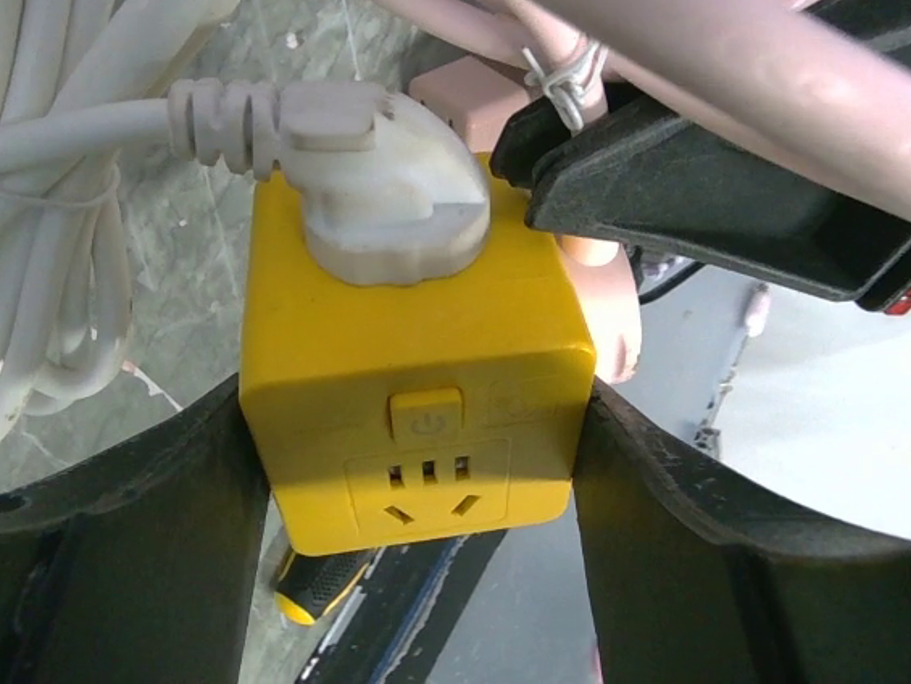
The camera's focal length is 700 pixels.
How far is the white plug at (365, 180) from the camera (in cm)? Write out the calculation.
Real size: about 4.5 cm
Edges: (244, 84), (470, 264)
Size in the image = sqrt((470 - 244)^2 + (264 - 84)^2) = 289 px
Depth = focal length * real size / size in the image = 700 * 4.5 / 289 = 10.9 cm
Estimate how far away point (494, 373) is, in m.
0.113
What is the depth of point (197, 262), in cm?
23.1
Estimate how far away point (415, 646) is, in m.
0.399
